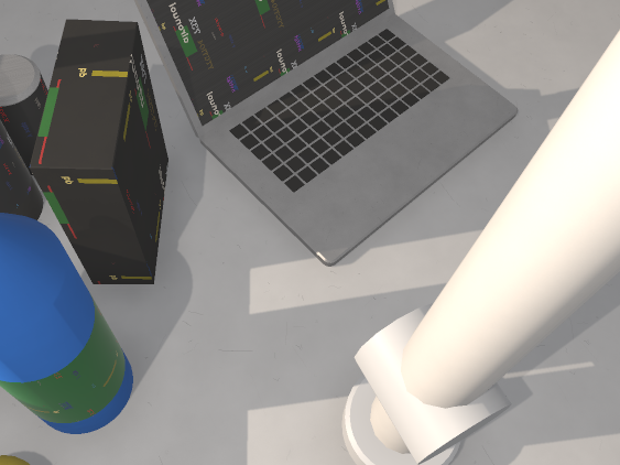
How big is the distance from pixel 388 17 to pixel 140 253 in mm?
474

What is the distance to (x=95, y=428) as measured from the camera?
0.58m

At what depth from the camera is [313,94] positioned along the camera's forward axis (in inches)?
30.78

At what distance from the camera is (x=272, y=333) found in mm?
642

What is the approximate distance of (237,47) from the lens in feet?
2.40

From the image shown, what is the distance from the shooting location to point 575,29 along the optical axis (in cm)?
88.3

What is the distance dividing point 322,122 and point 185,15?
192mm

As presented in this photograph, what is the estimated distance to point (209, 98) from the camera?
73.1 centimetres

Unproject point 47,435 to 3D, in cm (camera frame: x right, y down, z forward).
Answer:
(-23.2, 18.0, 58.4)

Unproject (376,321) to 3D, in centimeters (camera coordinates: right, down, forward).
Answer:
(6.7, 8.9, 65.4)

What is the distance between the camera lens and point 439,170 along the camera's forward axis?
0.74m

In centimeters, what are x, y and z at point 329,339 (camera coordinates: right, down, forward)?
(2.0, 10.6, 64.1)

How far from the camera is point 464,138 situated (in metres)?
0.76

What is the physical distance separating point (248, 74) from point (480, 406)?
475 millimetres

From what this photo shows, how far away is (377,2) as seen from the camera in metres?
0.83
